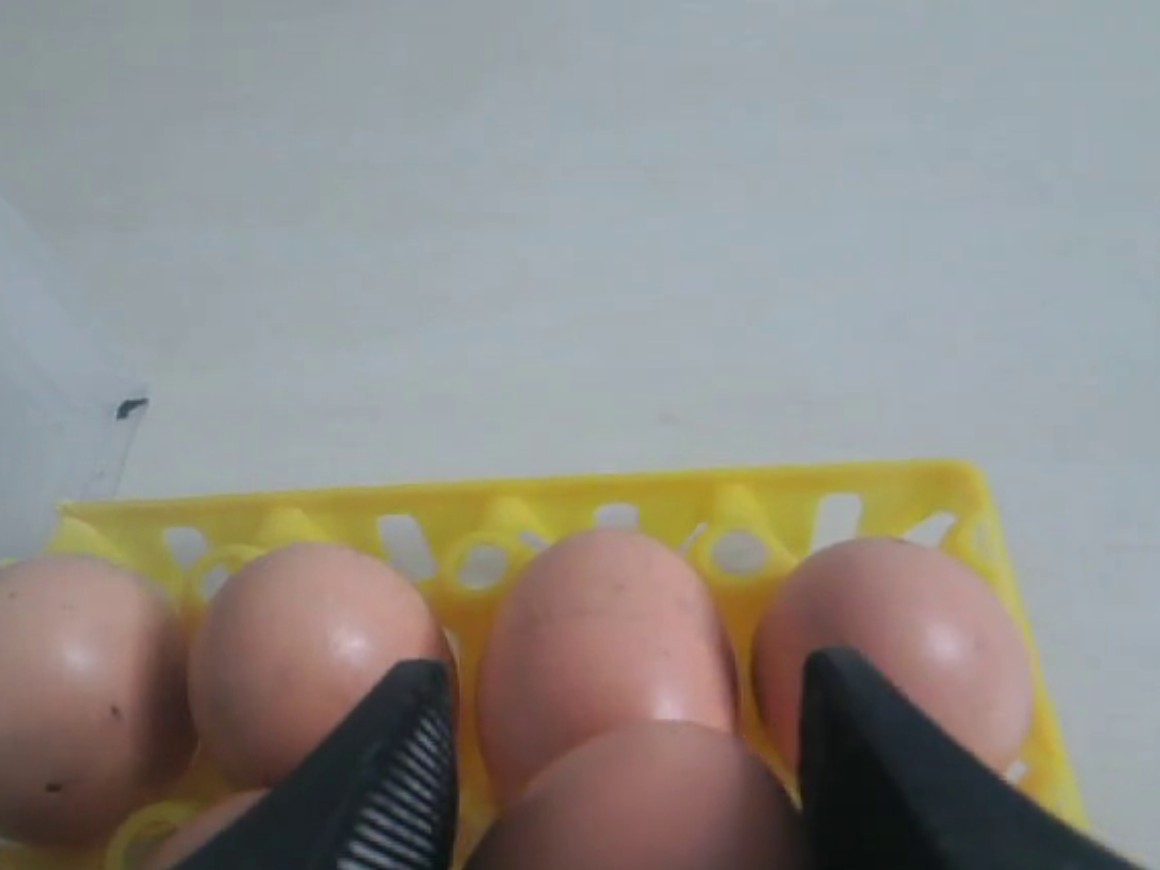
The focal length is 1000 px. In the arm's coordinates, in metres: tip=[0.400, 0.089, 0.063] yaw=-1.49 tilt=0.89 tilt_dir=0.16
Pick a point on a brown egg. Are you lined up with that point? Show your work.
Brown egg: at (646, 860)
Spot straight below the gripper: (623, 732)
Gap right in the picture ≈ 0.004 m
Gap up in the picture ≈ -0.017 m
Picture right, in the arm's axes = (cos(yaw), sin(yaw)) = (cos(-1.49), sin(-1.49)) = (0.081, -0.997)
Picture up, in the arm's axes = (-sin(yaw), cos(yaw)) = (0.997, 0.081)
Move = gap right × picture right + gap up × picture up = 0.004 × (0.081, -0.997) + (-0.017) × (0.997, 0.081) = (-0.017, -0.005) m
New position = tip + move = (0.400, 0.089) + (-0.017, -0.005) = (0.383, 0.084) m
Length of the move = √((-0.017)² + (-0.005)²) = 0.018 m
Lined up (within 0.02 m)? 0.018 < 0.02, so yes
